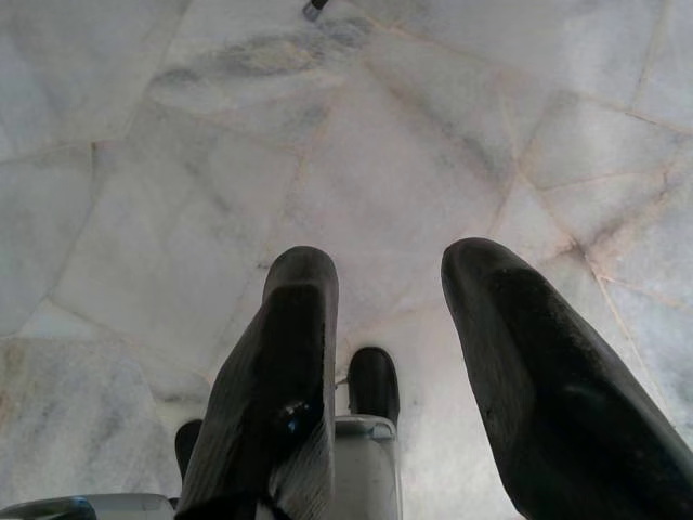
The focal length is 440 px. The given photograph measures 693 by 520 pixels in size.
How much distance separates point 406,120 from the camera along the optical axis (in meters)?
0.669

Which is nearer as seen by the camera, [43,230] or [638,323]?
[638,323]

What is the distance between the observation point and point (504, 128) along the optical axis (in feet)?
2.121

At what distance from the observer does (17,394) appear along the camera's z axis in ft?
2.342

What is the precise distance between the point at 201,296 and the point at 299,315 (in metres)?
0.656

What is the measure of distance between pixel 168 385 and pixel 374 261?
0.372 m

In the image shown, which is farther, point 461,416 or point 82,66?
point 82,66

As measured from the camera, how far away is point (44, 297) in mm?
727

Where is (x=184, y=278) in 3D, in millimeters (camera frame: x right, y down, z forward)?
(-252, 34, 693)

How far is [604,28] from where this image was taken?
645 mm

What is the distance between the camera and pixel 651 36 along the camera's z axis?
63.5 centimetres

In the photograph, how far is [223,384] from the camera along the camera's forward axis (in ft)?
0.216

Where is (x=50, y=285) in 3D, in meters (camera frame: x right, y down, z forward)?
(-0.489, 0.047, 0.728)

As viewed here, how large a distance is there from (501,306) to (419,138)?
0.631m

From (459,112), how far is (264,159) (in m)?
0.312

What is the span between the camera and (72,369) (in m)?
0.704

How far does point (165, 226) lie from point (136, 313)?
5.74 inches

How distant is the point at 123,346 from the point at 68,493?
0.787ft

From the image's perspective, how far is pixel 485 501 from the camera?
1.944ft

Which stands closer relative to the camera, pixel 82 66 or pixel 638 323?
pixel 638 323

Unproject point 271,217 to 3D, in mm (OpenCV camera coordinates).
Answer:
(-112, -63, 684)
